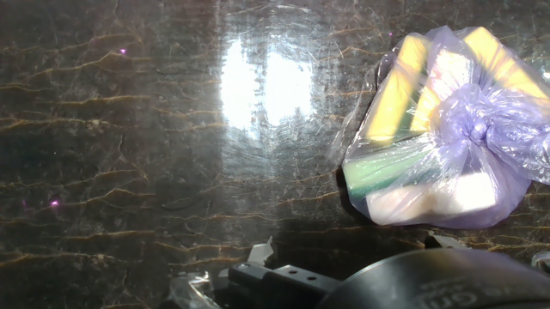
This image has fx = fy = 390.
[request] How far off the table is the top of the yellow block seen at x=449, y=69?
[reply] The top of the yellow block seen at x=449, y=69 is 10.5 centimetres above the table.
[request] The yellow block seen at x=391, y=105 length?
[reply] Measured end to end, the yellow block seen at x=391, y=105 is approximately 10.0 centimetres.
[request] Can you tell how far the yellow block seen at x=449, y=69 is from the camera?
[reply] The distance between the lens and the yellow block seen at x=449, y=69 is 32.3 centimetres.
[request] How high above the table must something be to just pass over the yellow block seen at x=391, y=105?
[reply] The top of the yellow block seen at x=391, y=105 is 8.9 centimetres above the table.
